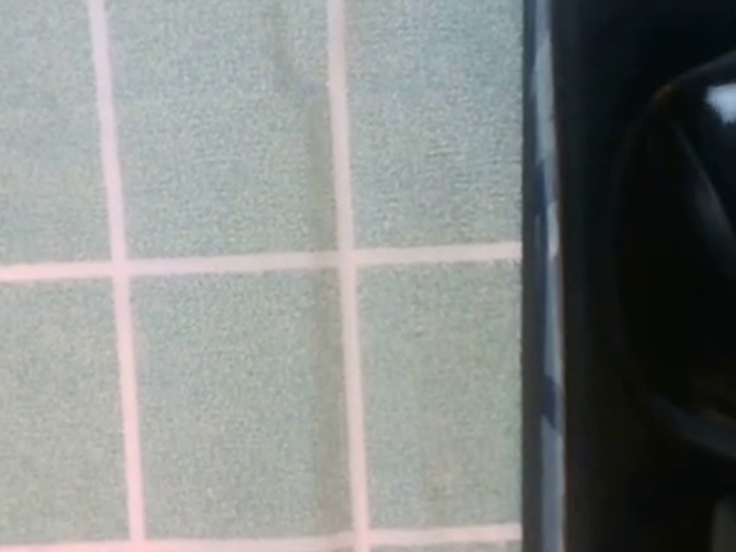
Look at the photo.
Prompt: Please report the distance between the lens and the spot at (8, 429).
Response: 195 mm

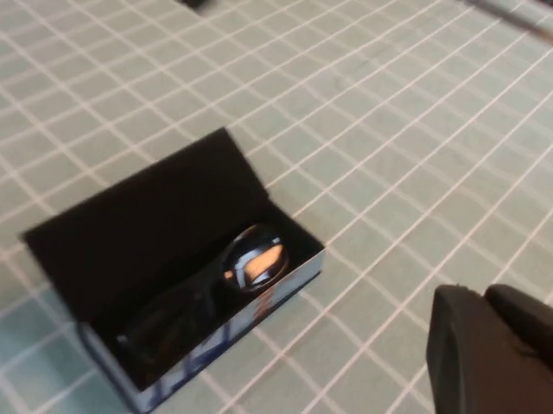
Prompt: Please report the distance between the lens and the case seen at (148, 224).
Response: 345 mm

